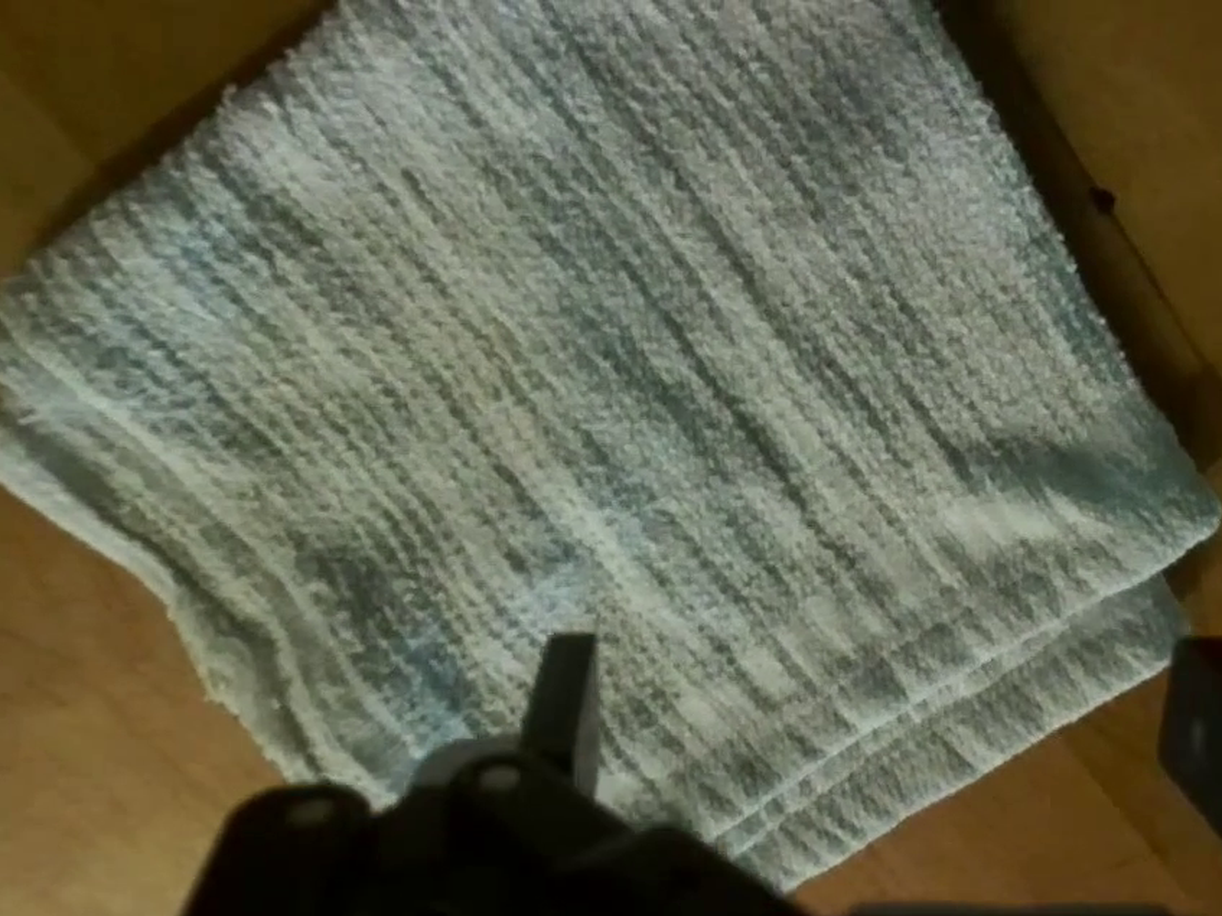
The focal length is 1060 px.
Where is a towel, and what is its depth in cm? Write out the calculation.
Location: (574, 329)
Endpoints: (198, 665), (1023, 171)
Size in pixels = √((1023 − 198)² + (665 − 171)²) = 962 px
Actual size ≈ 20.2 cm
Distance from the camera = focal length × actual size / size in pixels = 1060 × 20.2 / 962 = 22.3 cm
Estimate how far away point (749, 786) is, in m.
0.249
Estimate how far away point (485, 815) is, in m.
0.108
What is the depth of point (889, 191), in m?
0.208
